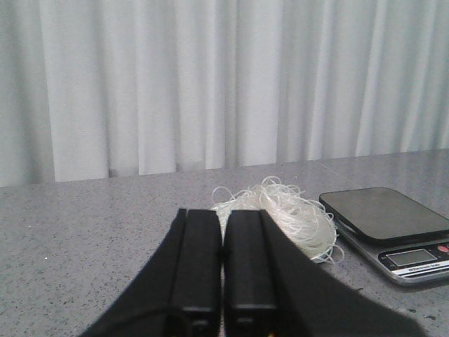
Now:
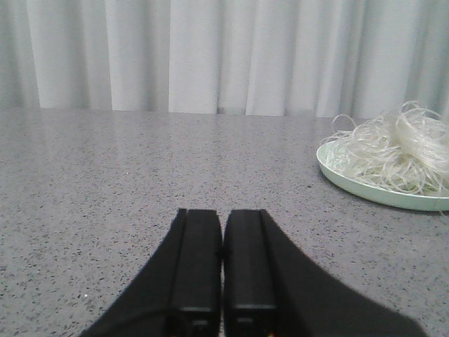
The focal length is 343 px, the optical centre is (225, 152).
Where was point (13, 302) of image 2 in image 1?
out of view
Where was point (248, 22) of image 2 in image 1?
[130, 88]
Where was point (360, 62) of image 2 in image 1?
[237, 115]
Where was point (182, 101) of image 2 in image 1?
[69, 169]
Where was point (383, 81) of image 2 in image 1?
[258, 131]
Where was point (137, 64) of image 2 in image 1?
[15, 136]
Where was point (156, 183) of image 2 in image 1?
[43, 290]
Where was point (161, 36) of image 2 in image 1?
[39, 106]
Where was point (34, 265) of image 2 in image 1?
out of view
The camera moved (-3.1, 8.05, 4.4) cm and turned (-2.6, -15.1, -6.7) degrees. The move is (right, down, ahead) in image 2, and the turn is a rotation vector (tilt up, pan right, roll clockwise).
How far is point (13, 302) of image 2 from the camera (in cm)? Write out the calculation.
In image 1: out of view, so can't triangulate
Depth ≈ 21.7 cm
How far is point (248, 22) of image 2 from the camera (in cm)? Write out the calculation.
In image 1: (130, 88)
Lens distortion: small
With the camera's turn undone = (130, 88) rotated by (2.6, 15.1, 6.7) degrees = (231, 69)
Disparity in y = 69 - 22 = 47 px
Pixels from centre = 69 - 152 = -83 px
Depth = (focal length × move down - pixels from centre × move ahead) / disparity = (343 × 8.05 - (-83) × 4.4) / 47 = (2761.15 - (-365.2)) / 47 = 3126.35 / 47 = 66.5 cm
